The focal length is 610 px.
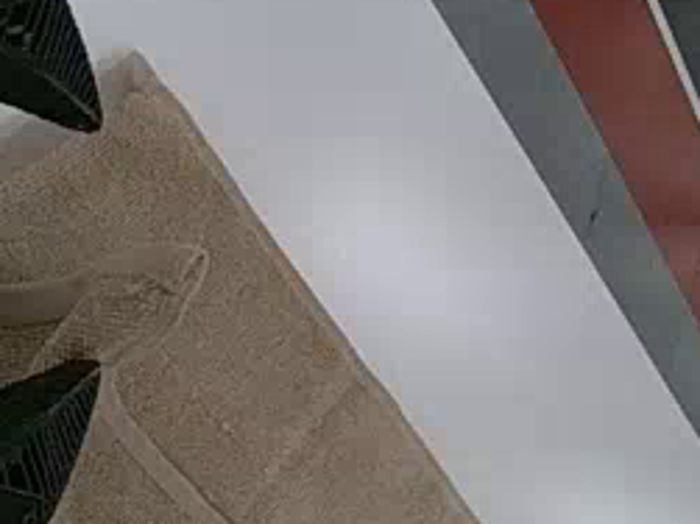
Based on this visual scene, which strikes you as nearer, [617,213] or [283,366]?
[283,366]

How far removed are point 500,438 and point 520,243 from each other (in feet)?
0.46

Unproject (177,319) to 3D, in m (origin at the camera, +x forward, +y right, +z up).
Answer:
(0.261, -0.076, -0.025)

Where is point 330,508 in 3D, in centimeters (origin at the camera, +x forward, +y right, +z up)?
(32.3, -1.1, -13.1)

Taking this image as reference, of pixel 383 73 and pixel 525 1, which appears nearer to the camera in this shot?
pixel 383 73

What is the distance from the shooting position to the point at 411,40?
385 mm

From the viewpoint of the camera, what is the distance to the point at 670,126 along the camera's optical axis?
275.0cm

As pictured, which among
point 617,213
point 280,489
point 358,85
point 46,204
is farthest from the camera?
point 617,213

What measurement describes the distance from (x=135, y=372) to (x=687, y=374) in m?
2.98

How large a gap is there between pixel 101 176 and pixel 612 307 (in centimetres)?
44.7

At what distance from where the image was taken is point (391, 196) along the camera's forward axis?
0.36 metres

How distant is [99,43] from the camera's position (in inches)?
9.94

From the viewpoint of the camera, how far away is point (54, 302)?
0.23m

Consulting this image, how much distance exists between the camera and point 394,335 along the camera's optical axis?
36.1 cm

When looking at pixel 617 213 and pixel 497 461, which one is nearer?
pixel 497 461

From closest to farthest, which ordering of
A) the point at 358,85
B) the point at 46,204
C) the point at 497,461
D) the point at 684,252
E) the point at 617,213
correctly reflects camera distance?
the point at 46,204 → the point at 358,85 → the point at 497,461 → the point at 617,213 → the point at 684,252

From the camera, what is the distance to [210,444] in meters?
0.28

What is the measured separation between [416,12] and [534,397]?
11.20 inches

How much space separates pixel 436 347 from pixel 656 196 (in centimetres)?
256.8

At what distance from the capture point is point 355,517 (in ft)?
1.09

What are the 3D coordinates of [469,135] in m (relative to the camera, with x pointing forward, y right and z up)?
(0.419, 0.082, 0.088)

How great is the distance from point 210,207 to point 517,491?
0.30 metres

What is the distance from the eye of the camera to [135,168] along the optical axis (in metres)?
0.26
